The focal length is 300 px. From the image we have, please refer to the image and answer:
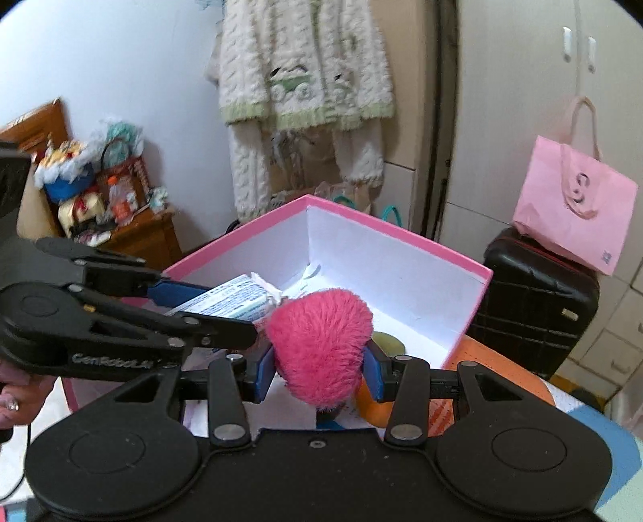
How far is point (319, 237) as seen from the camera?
1.101 feet

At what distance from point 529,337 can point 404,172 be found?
725 millimetres

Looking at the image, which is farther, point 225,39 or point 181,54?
point 181,54

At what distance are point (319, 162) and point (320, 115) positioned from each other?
1.570ft

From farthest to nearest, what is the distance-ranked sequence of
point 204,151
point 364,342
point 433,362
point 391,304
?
point 204,151 → point 391,304 → point 433,362 → point 364,342

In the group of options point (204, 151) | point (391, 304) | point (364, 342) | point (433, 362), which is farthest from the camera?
point (204, 151)

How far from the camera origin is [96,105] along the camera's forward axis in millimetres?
790

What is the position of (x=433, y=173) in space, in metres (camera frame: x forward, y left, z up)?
(0.948, -0.408, 0.377)

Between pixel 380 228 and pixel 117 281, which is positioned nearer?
pixel 117 281

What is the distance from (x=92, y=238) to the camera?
2.604ft

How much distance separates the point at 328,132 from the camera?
1092mm

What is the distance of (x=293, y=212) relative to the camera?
306 mm

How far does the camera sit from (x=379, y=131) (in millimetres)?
981

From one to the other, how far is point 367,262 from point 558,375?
1.04 metres

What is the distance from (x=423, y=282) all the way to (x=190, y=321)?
0.21 m

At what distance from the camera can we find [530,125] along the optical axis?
1.860 ft

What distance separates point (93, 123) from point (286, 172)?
915 mm

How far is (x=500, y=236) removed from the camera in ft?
2.29

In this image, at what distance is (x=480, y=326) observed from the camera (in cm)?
74.4

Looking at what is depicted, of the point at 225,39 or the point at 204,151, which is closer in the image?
the point at 225,39

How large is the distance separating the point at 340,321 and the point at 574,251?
28.52 inches

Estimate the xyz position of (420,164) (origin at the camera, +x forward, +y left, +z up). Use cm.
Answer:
(99.1, -37.5, 42.2)

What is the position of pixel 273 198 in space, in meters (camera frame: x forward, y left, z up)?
(1.104, 0.162, 0.315)
